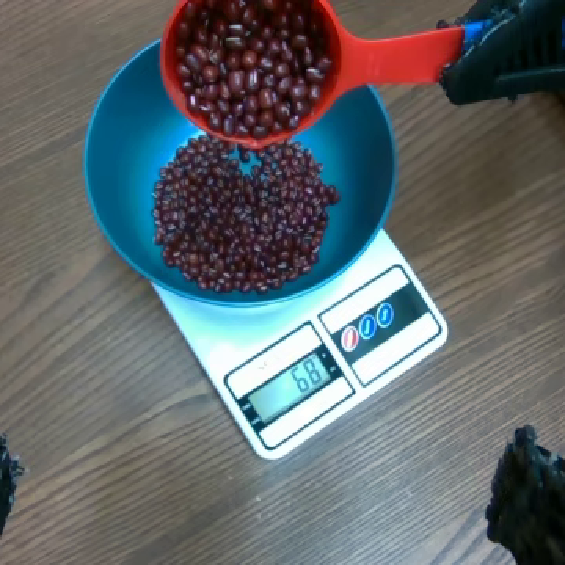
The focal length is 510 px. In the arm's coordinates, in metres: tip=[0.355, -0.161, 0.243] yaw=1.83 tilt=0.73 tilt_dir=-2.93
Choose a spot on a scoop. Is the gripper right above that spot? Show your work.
Scoop: at (405, 60)
Going straight down, the gripper lands at: (243, 438)
Offset right in the picture ≈ 0.054 m
Offset up in the picture ≈ 0.132 m
Picture right, in the arm's axes = (cos(yaw), sin(yaw)) = (cos(1.83), sin(1.83)) = (-0.256, 0.967)
Picture up, in the arm's axes = (-sin(yaw), cos(yaw)) = (-0.967, -0.256)
Move = offset right · picture right + offset up · picture up = 0.054 · (-0.256, 0.967) + 0.132 · (-0.967, -0.256) = (-0.141, 0.018) m
Target = tip + move = (0.355, -0.161) + (-0.141, 0.018) = (0.214, -0.143) m
Distance to move = √((-0.141)² + 0.018²) = 0.142 m
Lined up (within 0.02 m)? 0.142 ≥ 0.02, so no
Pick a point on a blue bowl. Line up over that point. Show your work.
Blue bowl: at (140, 127)
Going straight down, the gripper lands at: (243, 438)
Offset right in the picture ≈ -0.066 m
Offset up in the picture ≈ 0.182 m
Picture right, in the arm's axes = (cos(yaw), sin(yaw)) = (cos(1.83), sin(1.83)) = (-0.256, 0.967)
Picture up, in the arm's axes = (-sin(yaw), cos(yaw)) = (-0.967, -0.256)
Move = offset right · picture right + offset up · picture up = -0.066 · (-0.256, 0.967) + 0.182 · (-0.967, -0.256) = (-0.159, -0.110) m
Target = tip + move = (0.355, -0.161) + (-0.159, -0.110) = (0.196, -0.271) m
Distance to move = √((-0.159)² + (-0.110)²) = 0.193 m
Lined up to begin with (within 0.02 m)? 0.193 ≥ 0.02, so no
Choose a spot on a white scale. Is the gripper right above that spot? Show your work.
White scale: at (300, 355)
Going straight down, the gripper lands at: (243, 438)
Offset right in the picture ≈ 0.036 m
Offset up in the picture ≈ 0.051 m
Picture right, in the arm's axes = (cos(yaw), sin(yaw)) = (cos(1.83), sin(1.83)) = (-0.256, 0.967)
Picture up, in the arm's axes = (-sin(yaw), cos(yaw)) = (-0.967, -0.256)
Move = offset right · picture right + offset up · picture up = 0.036 · (-0.256, 0.967) + 0.051 · (-0.967, -0.256) = (-0.059, 0.022) m
Target = tip + move = (0.355, -0.161) + (-0.059, 0.022) = (0.296, -0.139) m
Distance to move = √((-0.059)² + 0.022²) = 0.063 m
Lined up (within 0.02 m)? 0.063 ≥ 0.02, so no
